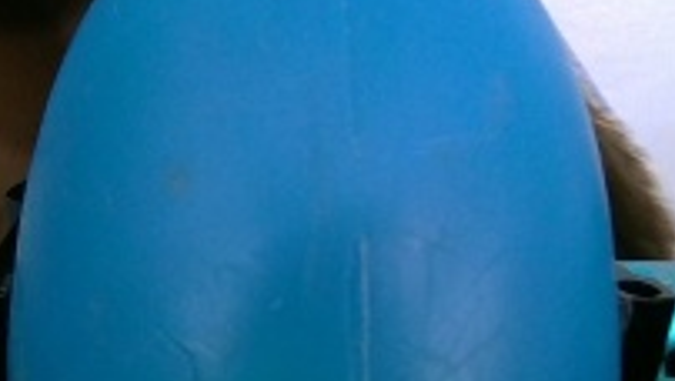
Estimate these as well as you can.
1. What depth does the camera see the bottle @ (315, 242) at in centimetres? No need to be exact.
7 cm.
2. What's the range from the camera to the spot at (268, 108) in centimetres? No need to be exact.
Roughly 7 cm from the viewpoint.
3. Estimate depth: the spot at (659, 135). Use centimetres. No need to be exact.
31 cm or so.
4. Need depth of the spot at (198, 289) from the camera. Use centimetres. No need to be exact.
Estimated at 6 cm.
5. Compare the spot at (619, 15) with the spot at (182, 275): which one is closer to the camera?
The spot at (182, 275), by the look of it.
